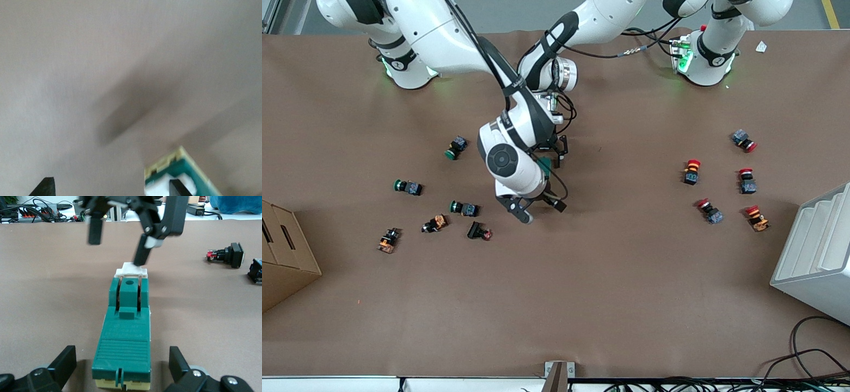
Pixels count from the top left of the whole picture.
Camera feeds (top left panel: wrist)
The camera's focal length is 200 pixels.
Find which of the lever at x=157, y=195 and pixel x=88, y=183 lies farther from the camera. pixel x=88, y=183
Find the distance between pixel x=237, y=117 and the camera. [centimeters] 17 cm
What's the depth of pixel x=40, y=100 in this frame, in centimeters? 18 cm
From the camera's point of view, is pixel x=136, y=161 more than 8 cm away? yes
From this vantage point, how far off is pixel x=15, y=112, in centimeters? 19 cm
